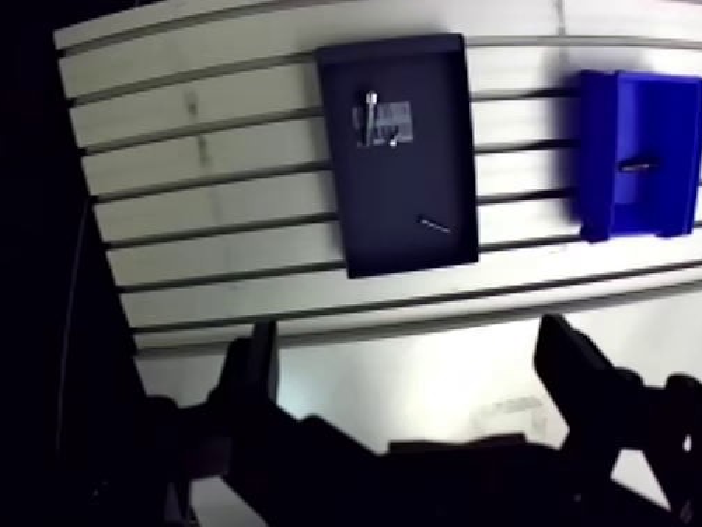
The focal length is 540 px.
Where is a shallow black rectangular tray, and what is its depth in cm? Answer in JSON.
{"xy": [404, 177], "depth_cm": 48.1}
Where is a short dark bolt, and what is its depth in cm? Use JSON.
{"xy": [635, 166], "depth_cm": 46.0}
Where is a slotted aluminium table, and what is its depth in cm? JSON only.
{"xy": [216, 182], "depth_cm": 49.6}
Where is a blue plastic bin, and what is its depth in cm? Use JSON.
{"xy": [671, 118], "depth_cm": 41.9}
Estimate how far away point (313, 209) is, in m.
0.50
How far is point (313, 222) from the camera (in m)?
0.51
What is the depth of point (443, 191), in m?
0.48
